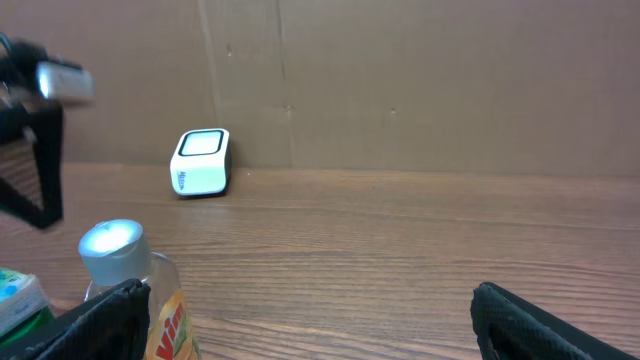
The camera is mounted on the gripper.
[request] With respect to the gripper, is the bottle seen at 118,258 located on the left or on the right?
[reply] Looks like left.
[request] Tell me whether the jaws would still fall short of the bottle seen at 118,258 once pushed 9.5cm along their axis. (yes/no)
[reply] no
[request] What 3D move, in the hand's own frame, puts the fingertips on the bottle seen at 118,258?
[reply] Shift 10.4cm to the left, 3.7cm down and 6.3cm forward.
